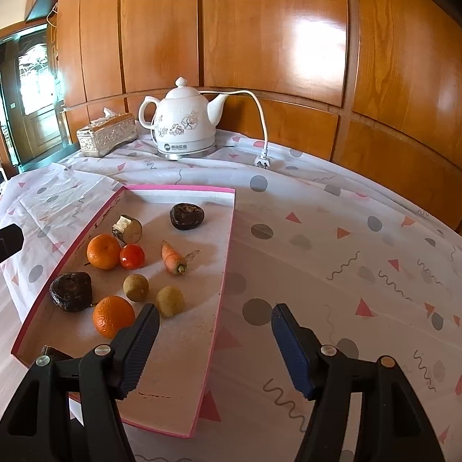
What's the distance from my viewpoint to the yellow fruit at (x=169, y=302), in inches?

around 7.2 inches

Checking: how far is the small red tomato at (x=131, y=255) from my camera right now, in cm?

around 21.9 centimeters

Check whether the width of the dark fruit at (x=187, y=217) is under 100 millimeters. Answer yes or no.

yes

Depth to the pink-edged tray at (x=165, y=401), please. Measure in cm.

around 13.7 centimeters

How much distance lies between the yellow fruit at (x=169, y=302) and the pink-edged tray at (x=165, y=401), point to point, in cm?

around 8.6 centimeters

